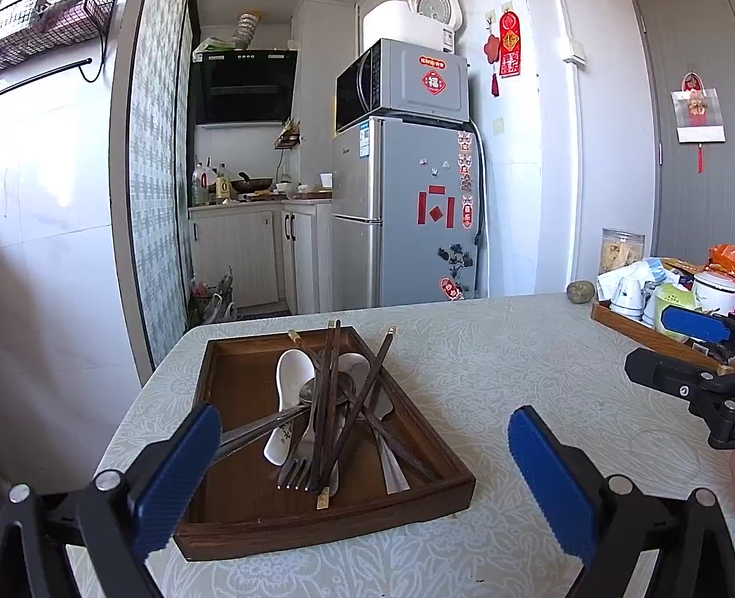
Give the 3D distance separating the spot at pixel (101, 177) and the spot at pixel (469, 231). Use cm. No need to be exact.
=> Roughly 106 centimeters
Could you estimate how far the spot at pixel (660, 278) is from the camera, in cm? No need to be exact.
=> Roughly 50 centimeters
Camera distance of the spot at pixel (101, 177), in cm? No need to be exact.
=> Roughly 54 centimeters
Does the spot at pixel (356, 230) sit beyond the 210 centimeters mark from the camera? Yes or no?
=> No
